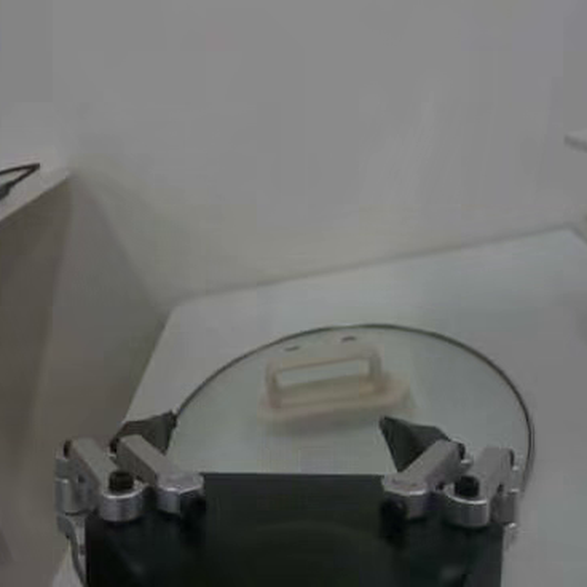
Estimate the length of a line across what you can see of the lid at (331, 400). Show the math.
Real size ≈ 27.0 cm
Opposite edges: (189, 400), (520, 400)
Size in the image = 520 - 189 = 331 px
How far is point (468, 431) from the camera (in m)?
0.370
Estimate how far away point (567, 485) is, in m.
0.316
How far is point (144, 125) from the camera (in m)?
0.586
